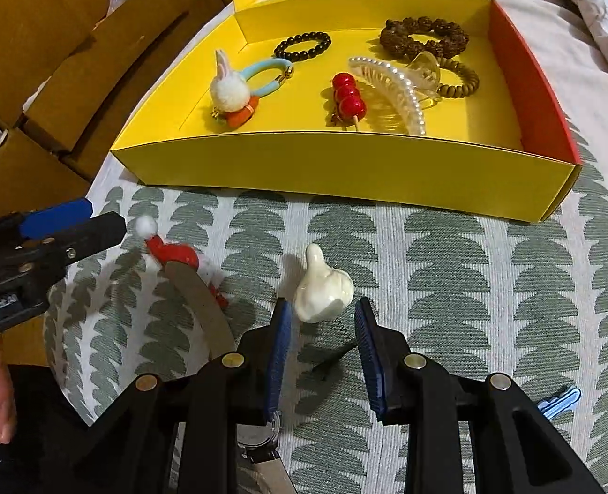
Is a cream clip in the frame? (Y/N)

Y

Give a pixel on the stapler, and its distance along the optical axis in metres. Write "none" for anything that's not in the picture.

none

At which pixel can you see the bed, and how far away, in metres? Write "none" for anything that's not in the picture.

(488,271), 0.139 m

